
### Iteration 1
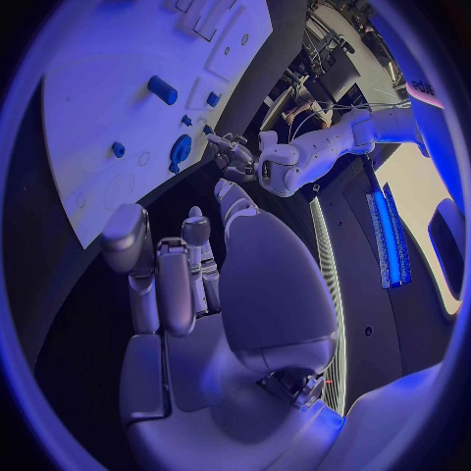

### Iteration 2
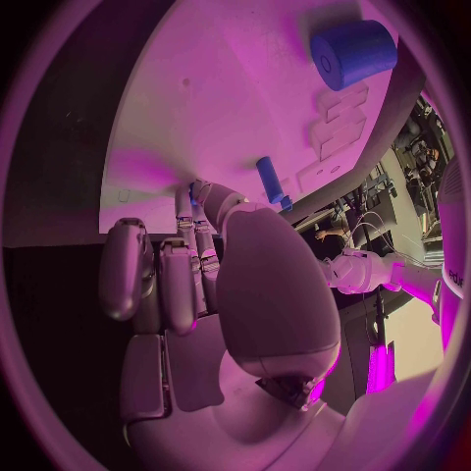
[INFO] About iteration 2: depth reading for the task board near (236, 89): 7 centimetres
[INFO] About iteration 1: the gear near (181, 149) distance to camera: 25 centimetres
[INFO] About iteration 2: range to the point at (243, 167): 14 centimetres
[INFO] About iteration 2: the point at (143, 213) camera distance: 14 centimetres
